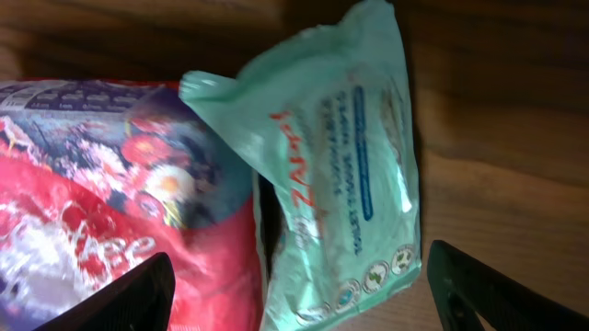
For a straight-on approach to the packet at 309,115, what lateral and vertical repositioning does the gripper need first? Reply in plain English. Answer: 0.2 inches right and 1.9 inches up, roughly.
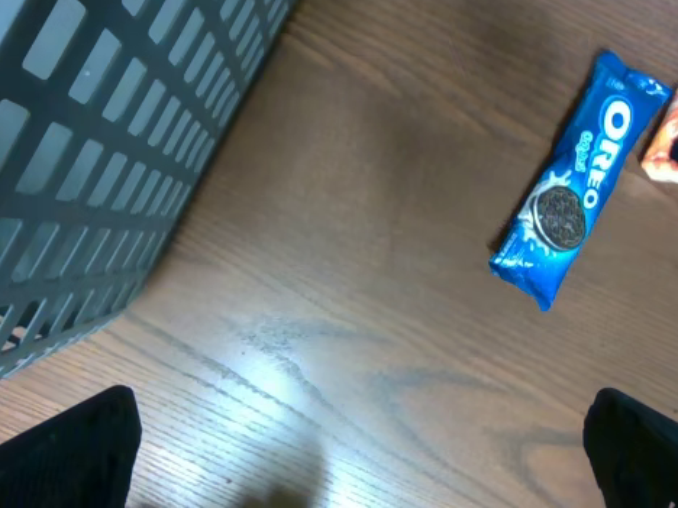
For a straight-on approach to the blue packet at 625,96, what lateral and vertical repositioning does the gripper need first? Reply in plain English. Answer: 8.0 inches right and 0.8 inches up, roughly.
